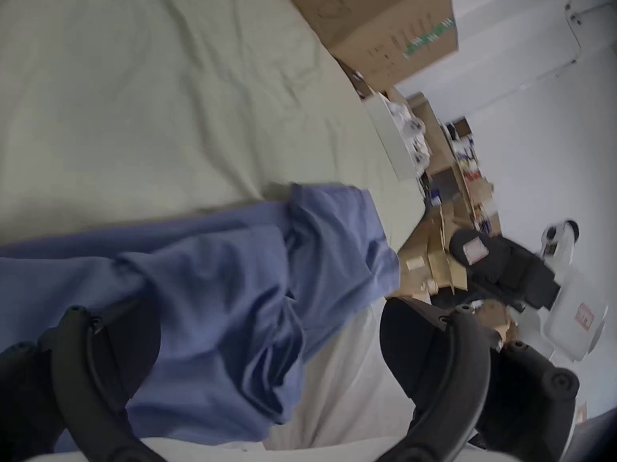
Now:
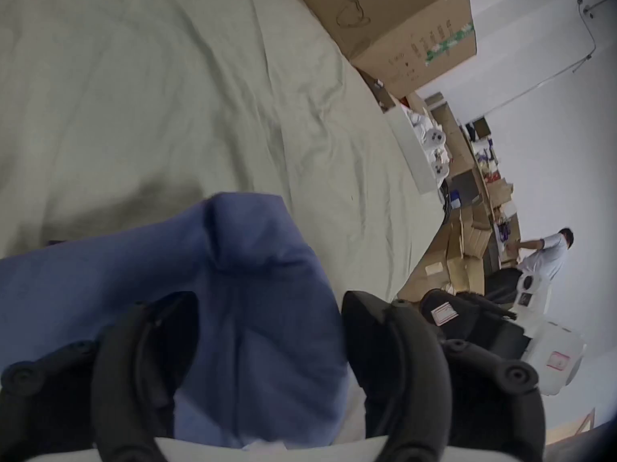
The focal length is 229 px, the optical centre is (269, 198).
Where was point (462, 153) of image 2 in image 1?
[443, 151]
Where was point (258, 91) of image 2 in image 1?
[229, 59]
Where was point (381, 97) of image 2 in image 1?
[360, 87]
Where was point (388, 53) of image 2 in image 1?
[367, 44]
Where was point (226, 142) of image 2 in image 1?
[190, 99]
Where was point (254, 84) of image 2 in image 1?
[225, 53]
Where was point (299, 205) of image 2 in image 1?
[268, 169]
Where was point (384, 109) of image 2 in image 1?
[362, 97]
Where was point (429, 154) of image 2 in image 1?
[408, 142]
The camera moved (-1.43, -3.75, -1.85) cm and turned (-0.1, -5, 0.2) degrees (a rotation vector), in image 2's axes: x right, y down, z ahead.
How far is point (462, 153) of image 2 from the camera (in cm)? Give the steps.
In image 1: (443, 151)
Lens distortion: too large to triangulate
Estimated depth ≈ 124.8 cm
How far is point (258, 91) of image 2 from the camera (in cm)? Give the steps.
In image 1: (229, 59)
Lens distortion: too large to triangulate
Estimated depth ≈ 27.4 cm
